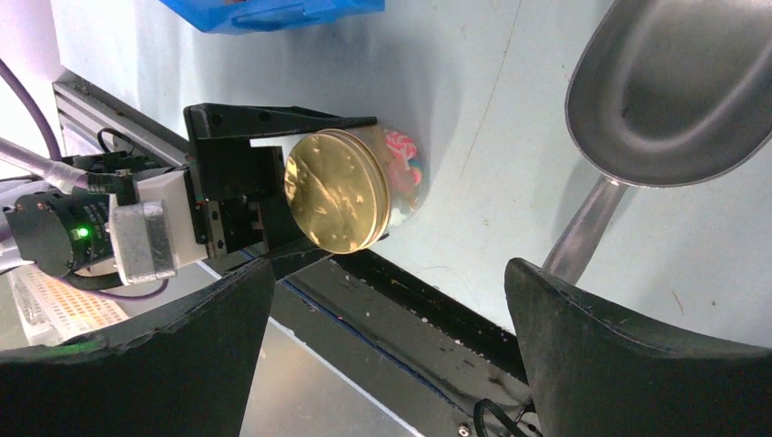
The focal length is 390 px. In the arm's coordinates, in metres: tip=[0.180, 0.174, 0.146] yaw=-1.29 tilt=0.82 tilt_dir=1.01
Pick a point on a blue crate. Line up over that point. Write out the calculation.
Blue crate: at (234, 17)
Where the gripper would land: (512, 192)
Error right in the picture ≈ -0.188 m
Error up in the picture ≈ 0.116 m
Picture right, in the arm's axes = (cos(yaw), sin(yaw)) = (cos(-1.29), sin(-1.29)) = (0.277, -0.961)
Picture up, in the arm's axes = (-sin(yaw), cos(yaw)) = (0.961, 0.277)
Move = error right · picture right + error up · picture up = -0.188 · (0.277, -0.961) + 0.116 · (0.961, 0.277) = (0.059, 0.213) m
Target = tip + move = (0.180, 0.174) + (0.059, 0.213) = (0.239, 0.387) m
Distance to move = √(0.059² + 0.213²) = 0.221 m
Lined up already (within 0.02 m)? 0.221 ≥ 0.02, so no
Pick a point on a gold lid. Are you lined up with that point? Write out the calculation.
Gold lid: at (336, 191)
Where the gripper would land: (512, 192)
Error right in the picture ≈ -0.092 m
Error up in the picture ≈ 0.003 m
Picture right, in the arm's axes = (cos(yaw), sin(yaw)) = (cos(-1.29), sin(-1.29)) = (0.277, -0.961)
Picture up, in the arm's axes = (-sin(yaw), cos(yaw)) = (0.961, 0.277)
Move = error right · picture right + error up · picture up = -0.092 · (0.277, -0.961) + 0.003 · (0.961, 0.277) = (-0.023, 0.089) m
Target = tip + move = (0.180, 0.174) + (-0.023, 0.089) = (0.157, 0.263) m
Distance to move = √((-0.023)² + 0.089²) = 0.092 m
Lined up (within 0.02 m)? 0.092 ≥ 0.02, so no
